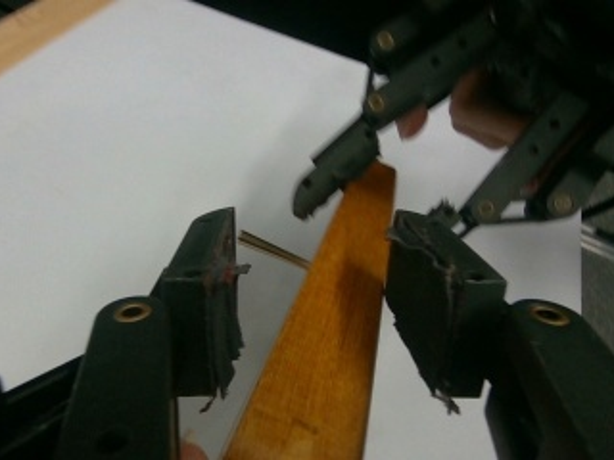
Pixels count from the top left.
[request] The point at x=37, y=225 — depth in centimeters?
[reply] ~26.5cm.
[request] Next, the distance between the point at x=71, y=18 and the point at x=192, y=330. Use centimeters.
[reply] ~46.6cm.
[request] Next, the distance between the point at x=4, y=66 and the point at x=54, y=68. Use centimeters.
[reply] ~5.0cm.
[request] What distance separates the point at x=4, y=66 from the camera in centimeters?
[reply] ~35.8cm.
